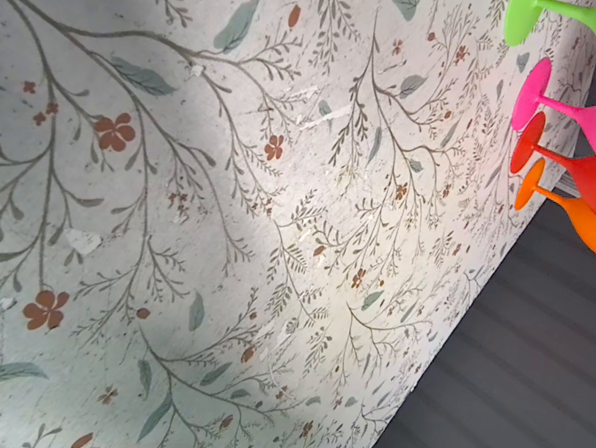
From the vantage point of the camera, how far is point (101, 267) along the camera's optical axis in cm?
21.8

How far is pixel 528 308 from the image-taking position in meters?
0.796

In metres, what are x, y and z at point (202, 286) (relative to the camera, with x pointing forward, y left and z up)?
(0.271, 0.050, -0.030)

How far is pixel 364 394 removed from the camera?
1.830ft

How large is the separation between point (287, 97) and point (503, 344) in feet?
2.214

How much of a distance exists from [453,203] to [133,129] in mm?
364

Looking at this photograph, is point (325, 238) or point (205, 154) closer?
point (205, 154)

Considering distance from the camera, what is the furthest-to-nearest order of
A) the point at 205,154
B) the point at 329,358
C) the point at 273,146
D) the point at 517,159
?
the point at 517,159 → the point at 329,358 → the point at 273,146 → the point at 205,154

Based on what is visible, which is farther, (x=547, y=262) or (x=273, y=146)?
(x=547, y=262)

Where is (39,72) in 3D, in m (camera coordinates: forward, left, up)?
(0.163, 0.082, 0.046)

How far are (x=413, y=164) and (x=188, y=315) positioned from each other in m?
0.206

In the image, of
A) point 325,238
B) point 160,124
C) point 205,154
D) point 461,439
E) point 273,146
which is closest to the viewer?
point 160,124

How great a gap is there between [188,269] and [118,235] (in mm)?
50

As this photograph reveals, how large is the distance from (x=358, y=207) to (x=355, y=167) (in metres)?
0.037

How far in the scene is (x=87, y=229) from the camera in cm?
20.3

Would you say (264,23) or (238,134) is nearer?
(264,23)

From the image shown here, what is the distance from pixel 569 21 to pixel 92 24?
1.629 ft

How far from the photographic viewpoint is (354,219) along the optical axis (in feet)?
1.167

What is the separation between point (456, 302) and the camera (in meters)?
0.675

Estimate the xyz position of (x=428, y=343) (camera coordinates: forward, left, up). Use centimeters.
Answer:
(66.6, -17.9, -15.0)

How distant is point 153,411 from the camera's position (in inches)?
11.53

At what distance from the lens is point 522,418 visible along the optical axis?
72.3cm

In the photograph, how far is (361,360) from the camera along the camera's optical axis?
506 millimetres
